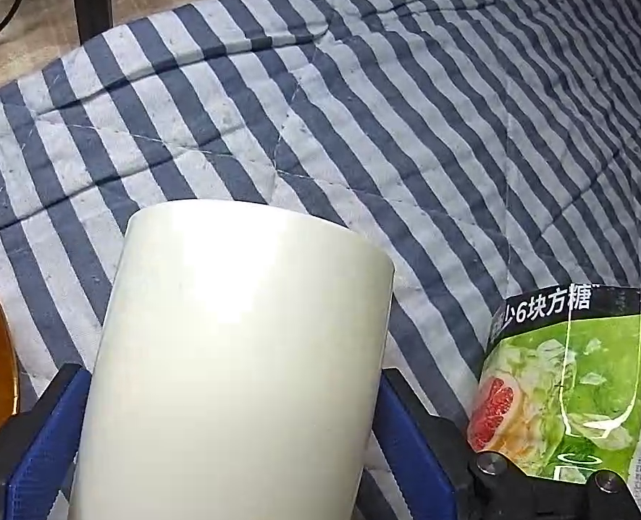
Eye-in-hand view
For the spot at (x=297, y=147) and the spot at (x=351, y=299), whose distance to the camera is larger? the spot at (x=297, y=147)
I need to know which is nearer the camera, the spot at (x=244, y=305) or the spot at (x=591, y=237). the spot at (x=244, y=305)
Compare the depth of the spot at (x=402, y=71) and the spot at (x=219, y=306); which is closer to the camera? the spot at (x=219, y=306)
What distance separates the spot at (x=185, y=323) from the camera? 8.2 cm
